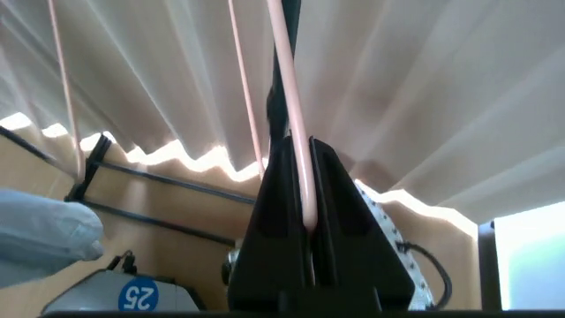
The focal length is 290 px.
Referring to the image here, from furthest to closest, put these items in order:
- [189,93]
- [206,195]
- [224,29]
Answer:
[206,195] → [189,93] → [224,29]

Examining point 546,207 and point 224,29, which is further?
point 546,207

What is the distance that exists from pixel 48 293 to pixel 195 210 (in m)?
0.538

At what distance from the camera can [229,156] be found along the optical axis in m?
1.072

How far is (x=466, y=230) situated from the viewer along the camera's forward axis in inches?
42.30

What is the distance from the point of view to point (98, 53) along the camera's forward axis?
67.8cm

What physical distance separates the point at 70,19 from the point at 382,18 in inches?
24.57

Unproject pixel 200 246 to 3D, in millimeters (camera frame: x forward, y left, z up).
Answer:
(1024, 282, -307)

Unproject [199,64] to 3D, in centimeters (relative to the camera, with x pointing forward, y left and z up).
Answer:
(67.8, 19.1, 22.7)

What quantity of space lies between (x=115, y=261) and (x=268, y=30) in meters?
0.891

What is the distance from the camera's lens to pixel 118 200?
41.80 inches

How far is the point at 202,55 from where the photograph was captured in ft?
2.120

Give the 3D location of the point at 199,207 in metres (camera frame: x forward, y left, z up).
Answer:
(1.065, 0.299, -0.175)

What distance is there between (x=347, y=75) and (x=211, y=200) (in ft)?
2.220

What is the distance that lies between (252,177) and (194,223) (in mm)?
272

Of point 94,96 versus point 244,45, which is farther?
point 94,96

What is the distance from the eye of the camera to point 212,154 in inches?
43.67

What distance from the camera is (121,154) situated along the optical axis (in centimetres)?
111.0

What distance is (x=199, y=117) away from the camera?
89.6cm

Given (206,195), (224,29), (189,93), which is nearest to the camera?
(224,29)

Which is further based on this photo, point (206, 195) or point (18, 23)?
point (206, 195)

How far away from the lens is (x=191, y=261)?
39.70 inches

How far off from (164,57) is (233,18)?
0.238 meters
